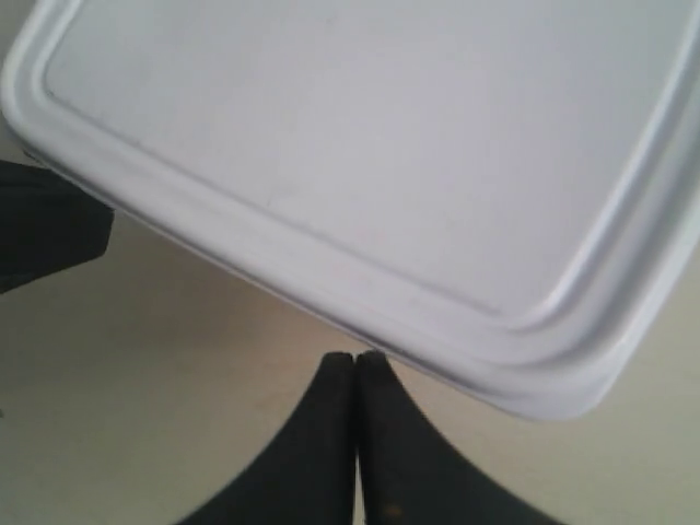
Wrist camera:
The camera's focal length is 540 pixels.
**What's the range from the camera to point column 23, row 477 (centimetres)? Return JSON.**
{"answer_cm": 20.8}

